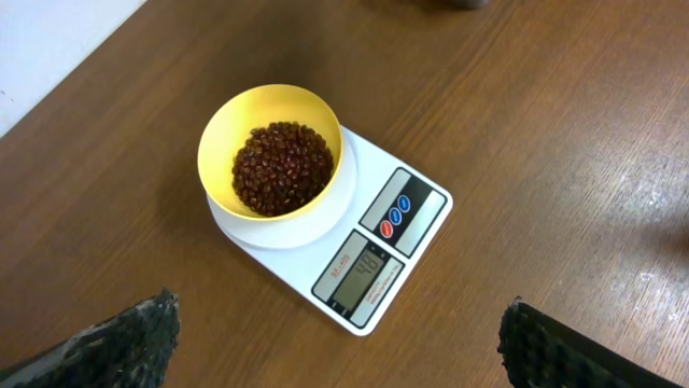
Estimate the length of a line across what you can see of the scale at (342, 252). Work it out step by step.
True span ≈ 15.2 cm
Edges: (281, 279), (371, 143)
Apparent span = √((371 - 281)² + (279 - 143)²) = 163 px
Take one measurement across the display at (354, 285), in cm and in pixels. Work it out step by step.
True span ≈ 5.1 cm
Edges: (341, 304), (375, 255)
Apparent span = √((375 - 341)² + (304 - 255)²) = 60 px
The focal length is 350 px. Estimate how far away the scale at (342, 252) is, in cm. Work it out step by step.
Distance from the camera = focal length × true span / apparent span = 350 × 15.2 / 163 = 32.6 cm
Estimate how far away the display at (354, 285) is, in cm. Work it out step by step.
Distance from the camera = focal length × true span / apparent span = 350 × 5.1 / 60 = 29.7 cm
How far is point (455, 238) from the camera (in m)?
0.327
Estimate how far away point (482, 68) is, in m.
0.383
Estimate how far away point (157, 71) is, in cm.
42.8
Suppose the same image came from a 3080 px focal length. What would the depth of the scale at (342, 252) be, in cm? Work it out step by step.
Distance from the camera = focal length × true span / apparent span = 3080 × 15.2 / 163 = 287.2 cm
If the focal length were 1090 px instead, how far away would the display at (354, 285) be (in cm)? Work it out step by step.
Distance from the camera = focal length × true span / apparent span = 1090 × 5.1 / 60 = 92.7 cm
